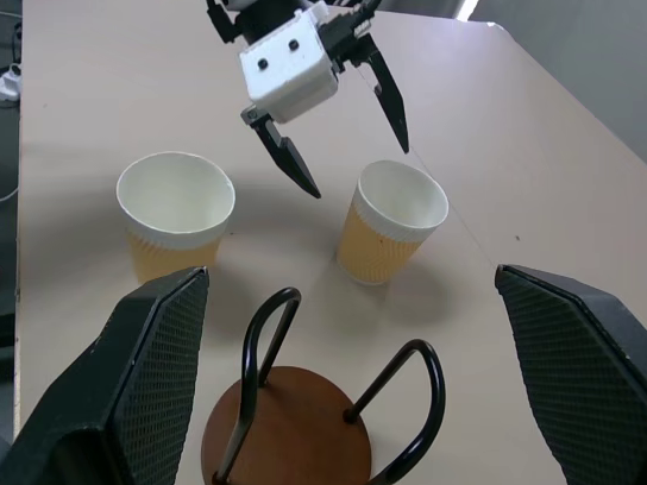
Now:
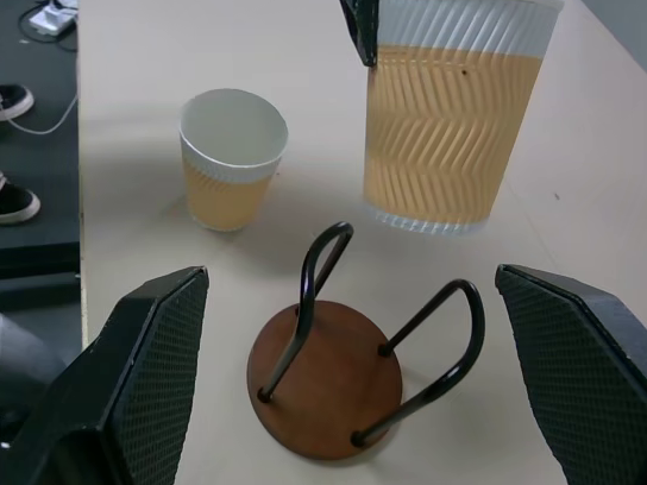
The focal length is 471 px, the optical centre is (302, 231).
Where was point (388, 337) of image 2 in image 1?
[353, 400]
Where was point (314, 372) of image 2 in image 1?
[274, 448]
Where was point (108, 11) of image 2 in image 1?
[53, 78]
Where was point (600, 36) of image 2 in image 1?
[542, 80]
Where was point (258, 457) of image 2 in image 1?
out of view
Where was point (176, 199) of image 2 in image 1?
[123, 267]
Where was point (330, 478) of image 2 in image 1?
out of view
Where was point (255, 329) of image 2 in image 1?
[209, 405]
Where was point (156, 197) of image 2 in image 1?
[101, 268]
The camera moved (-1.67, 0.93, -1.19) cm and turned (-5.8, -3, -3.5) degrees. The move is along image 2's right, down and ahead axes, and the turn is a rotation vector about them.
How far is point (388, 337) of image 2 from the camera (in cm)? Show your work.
In image 1: (353, 400)
Lens distortion: small
Corrected for the turn = (353, 400) rotated by (5.8, 3, 3.5) degrees = (367, 352)
Parallax in x = 367 - 388 = -21 px
Pixels from centre = 367 - 302 = 65 px
Depth = (focal length × move right - pixels from centre × move ahead) / parallax = (471 × (-1.67) - 65 × (-1.19)) / (-21) = (-786.57 - (-77.35)) / (-21) = -709.22 / (-21) = 33.8 cm
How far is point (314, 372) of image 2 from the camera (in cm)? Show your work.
In image 1: (274, 448)
Lens distortion: small
Corrected for the turn = (274, 448) rotated by (5.8, 3, 3.5) degrees = (288, 391)
Parallax in x = 288 - 314 = -26 px
Pixels from centre = 288 - 302 = -14 px
Depth = (focal length × move right - pixels from centre × move ahead) / parallax = (471 × (-1.67) - (-14) × (-1.19)) / (-26) = (-786.57 - 16.66) / (-26) = -803.23 / (-26) = 30.9 cm
